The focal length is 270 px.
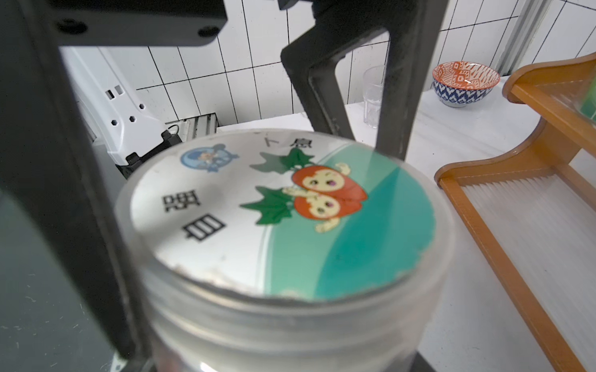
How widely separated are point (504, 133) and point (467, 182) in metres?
0.170

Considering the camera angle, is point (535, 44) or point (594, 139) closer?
point (594, 139)

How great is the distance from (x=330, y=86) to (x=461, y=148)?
0.474 meters

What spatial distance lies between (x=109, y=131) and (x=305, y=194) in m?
0.305

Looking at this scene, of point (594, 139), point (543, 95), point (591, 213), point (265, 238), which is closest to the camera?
point (265, 238)

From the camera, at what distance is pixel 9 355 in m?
0.303

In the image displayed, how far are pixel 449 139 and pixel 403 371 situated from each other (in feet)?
1.789

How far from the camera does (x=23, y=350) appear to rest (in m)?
0.307

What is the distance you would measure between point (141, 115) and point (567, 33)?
81.6 centimetres

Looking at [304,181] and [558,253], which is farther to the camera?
[558,253]

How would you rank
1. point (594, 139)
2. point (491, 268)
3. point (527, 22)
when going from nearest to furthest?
point (594, 139) → point (491, 268) → point (527, 22)

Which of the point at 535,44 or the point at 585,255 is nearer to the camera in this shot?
the point at 585,255

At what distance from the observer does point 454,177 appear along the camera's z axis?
436mm

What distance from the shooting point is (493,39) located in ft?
2.211

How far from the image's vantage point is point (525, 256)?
36.4cm

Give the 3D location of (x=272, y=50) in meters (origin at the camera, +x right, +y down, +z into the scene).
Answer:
(-0.057, -0.273, 0.580)

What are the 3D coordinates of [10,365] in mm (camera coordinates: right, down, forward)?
(-349, 203, 297)

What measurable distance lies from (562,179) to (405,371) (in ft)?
1.747

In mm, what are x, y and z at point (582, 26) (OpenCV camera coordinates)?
(552, -291, 575)

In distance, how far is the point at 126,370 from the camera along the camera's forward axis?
68 millimetres

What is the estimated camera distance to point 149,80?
566mm

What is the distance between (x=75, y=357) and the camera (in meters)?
0.300

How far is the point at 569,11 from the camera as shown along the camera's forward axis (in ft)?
1.928
